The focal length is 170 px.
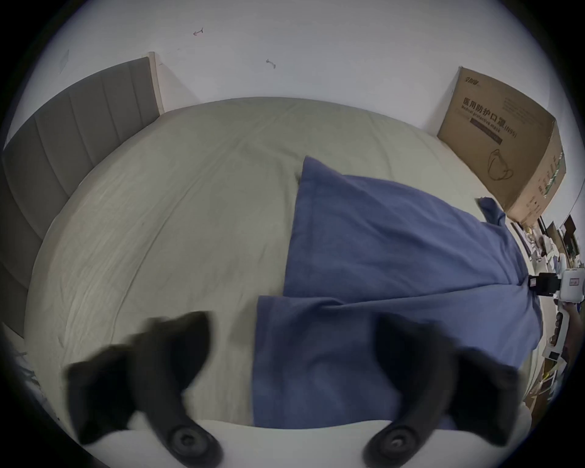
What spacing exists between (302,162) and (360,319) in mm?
215

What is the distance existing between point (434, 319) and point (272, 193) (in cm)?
22.0

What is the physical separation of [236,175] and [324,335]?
0.209m

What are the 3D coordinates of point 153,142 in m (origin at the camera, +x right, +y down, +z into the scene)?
(-0.375, -0.249, 0.319)

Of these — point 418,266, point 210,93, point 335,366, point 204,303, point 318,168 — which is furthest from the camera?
point 210,93

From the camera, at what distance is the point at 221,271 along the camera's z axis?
0.136 metres

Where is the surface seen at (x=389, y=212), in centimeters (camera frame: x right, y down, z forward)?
(11.0, -2.6, 17.7)

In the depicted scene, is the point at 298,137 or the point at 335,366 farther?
the point at 298,137

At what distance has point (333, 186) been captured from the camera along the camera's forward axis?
0.198 meters

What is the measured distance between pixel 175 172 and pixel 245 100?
0.566m

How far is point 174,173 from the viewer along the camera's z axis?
0.219 metres

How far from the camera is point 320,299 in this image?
12.3cm

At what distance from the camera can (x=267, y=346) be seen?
0.335ft

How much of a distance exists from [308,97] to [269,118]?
16.75 inches

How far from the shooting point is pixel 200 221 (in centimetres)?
16.6

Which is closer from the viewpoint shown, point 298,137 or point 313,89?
point 298,137

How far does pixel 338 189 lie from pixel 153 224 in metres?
0.225

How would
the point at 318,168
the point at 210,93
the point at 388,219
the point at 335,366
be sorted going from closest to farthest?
the point at 335,366 → the point at 388,219 → the point at 318,168 → the point at 210,93

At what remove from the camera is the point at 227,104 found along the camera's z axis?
0.516m

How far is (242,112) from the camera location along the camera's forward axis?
0.426 metres

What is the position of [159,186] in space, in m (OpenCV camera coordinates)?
(-0.197, -0.071, 0.201)

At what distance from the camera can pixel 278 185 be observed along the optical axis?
206mm

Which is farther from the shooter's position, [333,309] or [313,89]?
[313,89]
